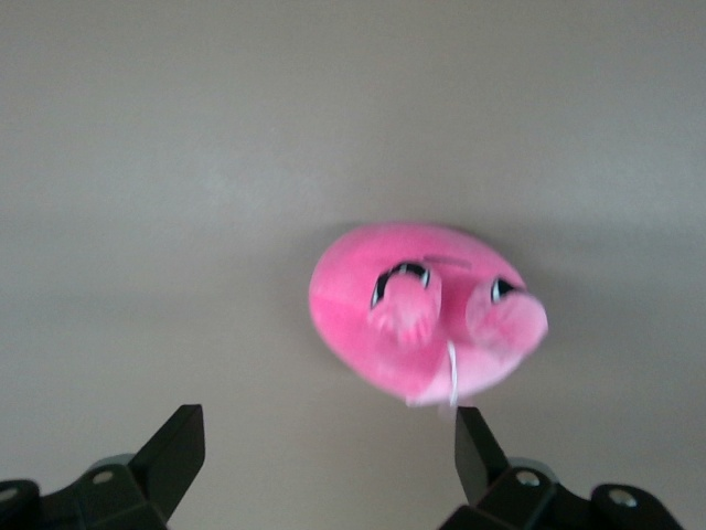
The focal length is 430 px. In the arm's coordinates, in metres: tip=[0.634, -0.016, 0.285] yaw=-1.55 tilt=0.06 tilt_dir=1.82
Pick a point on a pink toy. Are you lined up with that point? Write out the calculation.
Pink toy: pixel (417, 306)
Going straight down, the gripper lands at: (355, 331)
Offset right in the image ~ 0.042 m
Offset up in the image ~ 0.029 m
Image right, in the arm's axes = (cos(yaw), sin(yaw)) = (cos(-1.55), sin(-1.55)) = (0.021, -1.000)
Image up, in the arm's axes = (-sin(yaw), cos(yaw)) = (1.000, 0.021)
Move = offset right * image right + offset up * image up = 0.042 * (0.021, -1.000) + 0.029 * (1.000, 0.021) = (0.030, -0.041) m
Target = tip + move = (0.634, -0.016) + (0.030, -0.041) = (0.664, -0.057) m
Length of the move = sqrt(0.030**2 + (-0.041)**2) = 0.051 m
Lined up (within 0.02 m)? 0.051 >= 0.02, so no
